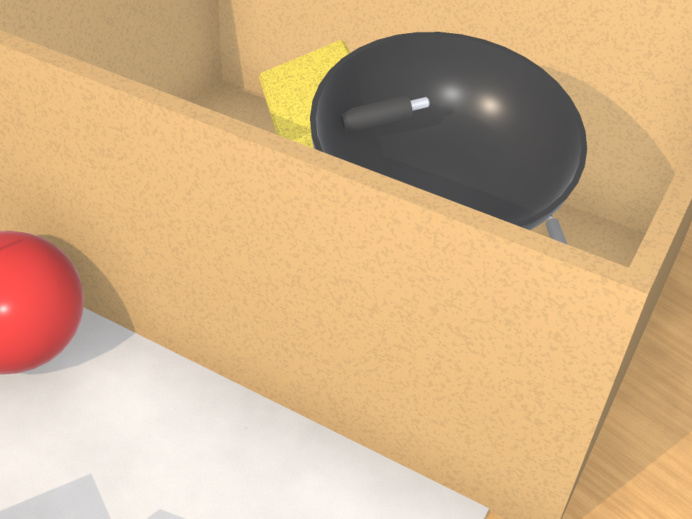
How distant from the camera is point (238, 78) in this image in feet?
2.331

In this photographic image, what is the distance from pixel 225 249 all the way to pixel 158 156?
0.053 meters

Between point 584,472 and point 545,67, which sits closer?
point 584,472

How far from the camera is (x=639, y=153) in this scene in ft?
1.881

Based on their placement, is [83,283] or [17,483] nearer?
[17,483]

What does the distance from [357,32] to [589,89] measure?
166 mm

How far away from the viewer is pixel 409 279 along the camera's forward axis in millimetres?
378

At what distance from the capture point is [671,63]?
0.528 metres

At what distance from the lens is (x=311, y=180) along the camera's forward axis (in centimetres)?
37.2

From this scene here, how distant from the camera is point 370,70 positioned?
0.492 meters

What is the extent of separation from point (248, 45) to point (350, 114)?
0.240 metres

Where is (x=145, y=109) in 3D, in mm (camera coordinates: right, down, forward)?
(-89, -66, 399)

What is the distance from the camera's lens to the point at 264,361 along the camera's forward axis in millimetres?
469

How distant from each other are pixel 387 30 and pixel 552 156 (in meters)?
0.190

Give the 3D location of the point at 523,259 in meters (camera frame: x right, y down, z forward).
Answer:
(0.067, 0.000, 0.340)

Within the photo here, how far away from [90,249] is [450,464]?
224 mm

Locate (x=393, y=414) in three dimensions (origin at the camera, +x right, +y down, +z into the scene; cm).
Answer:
(2.3, 7.6, 44.0)

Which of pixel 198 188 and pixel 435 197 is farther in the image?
pixel 198 188

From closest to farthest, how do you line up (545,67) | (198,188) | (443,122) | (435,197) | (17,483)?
1. (435,197)
2. (198,188)
3. (17,483)
4. (443,122)
5. (545,67)

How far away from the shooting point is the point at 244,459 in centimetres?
45.9

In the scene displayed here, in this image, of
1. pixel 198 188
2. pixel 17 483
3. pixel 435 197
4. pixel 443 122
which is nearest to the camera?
pixel 435 197

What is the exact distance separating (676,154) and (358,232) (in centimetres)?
27.7

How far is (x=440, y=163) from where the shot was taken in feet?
1.621
